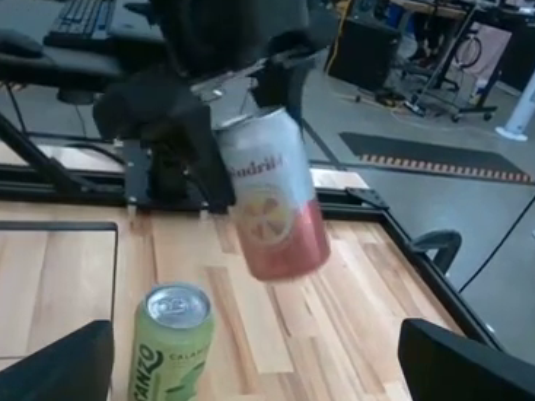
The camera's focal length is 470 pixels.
[request] From the camera's view, to catch the red cola can seen at [274, 210] before it topples sideways into the green can seen at [174, 322], put the support on its left or right side?
A. right B. left
[reply] B.
[request] If the green can seen at [174, 322] were nudged toward the picture's centre line, which way would it travel, left or right?
A. left B. right
[reply] B.
[request] If the image is read out row by row starting from the top, is the red cola can seen at [274, 210] reached before the green can seen at [174, 322]?
A. yes B. no
[reply] A.
